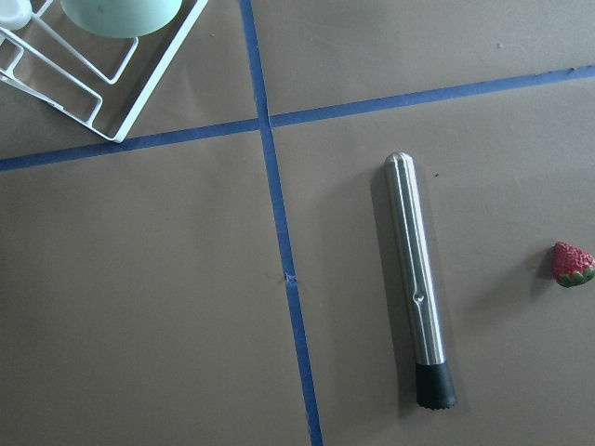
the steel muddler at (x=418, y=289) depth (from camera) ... 13.7 in.
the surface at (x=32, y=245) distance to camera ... 14.2 in.
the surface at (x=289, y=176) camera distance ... 14.3 in.
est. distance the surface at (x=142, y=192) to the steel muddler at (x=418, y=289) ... 9.5 in.
